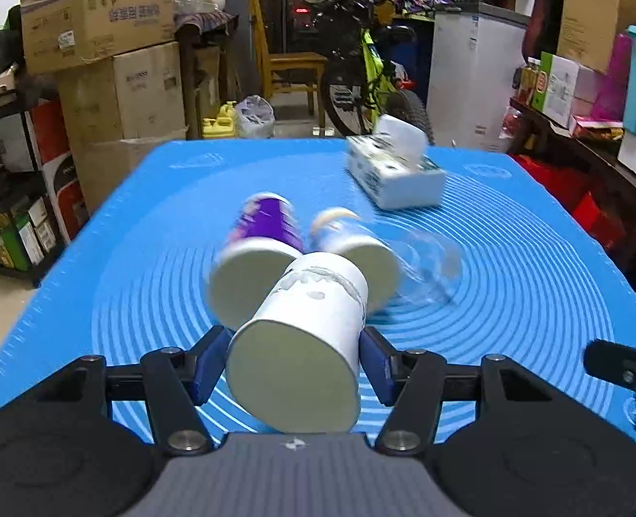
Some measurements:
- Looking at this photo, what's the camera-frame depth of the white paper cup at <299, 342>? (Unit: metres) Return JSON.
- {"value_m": 0.121}
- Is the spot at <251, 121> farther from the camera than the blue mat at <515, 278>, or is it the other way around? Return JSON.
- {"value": "spot at <251, 121>"}
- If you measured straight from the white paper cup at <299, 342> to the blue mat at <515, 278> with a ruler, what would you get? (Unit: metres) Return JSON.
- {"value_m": 0.300}
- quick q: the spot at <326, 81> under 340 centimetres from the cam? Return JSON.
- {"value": true}
